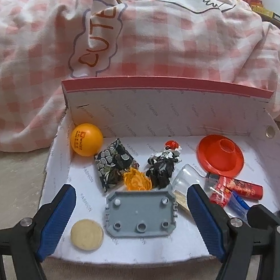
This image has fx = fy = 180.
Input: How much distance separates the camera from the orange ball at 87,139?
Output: 0.186m from the camera.
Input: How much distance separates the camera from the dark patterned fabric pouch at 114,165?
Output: 0.171m from the camera.
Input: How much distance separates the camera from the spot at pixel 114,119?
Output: 0.216m from the camera.
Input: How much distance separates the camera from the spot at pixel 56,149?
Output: 0.162m from the camera.
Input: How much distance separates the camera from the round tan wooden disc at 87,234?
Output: 0.139m from the camera.
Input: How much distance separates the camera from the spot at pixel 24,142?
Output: 0.194m from the camera.
